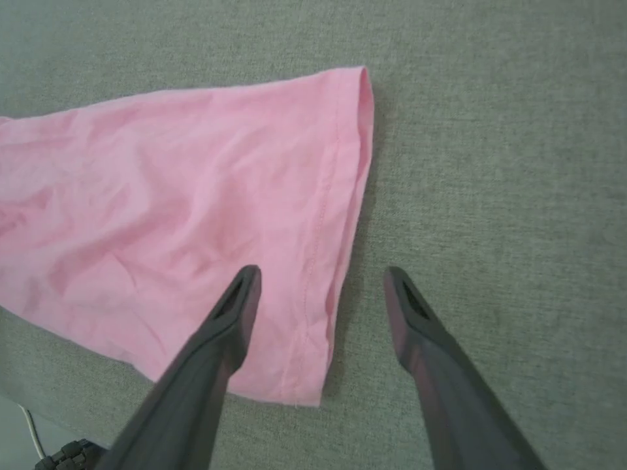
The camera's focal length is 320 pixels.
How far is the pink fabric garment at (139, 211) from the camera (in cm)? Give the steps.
True span ≈ 15.8 cm
Opposite edges: (139, 95), (139, 370)
Span in the image = 370 - 95 = 275 px
Distance from the camera = focal length × true span / span in the image = 320 × 15.8 / 275 = 18.4 cm
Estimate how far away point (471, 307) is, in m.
0.14
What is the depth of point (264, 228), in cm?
16.0
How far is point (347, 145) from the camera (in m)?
0.15
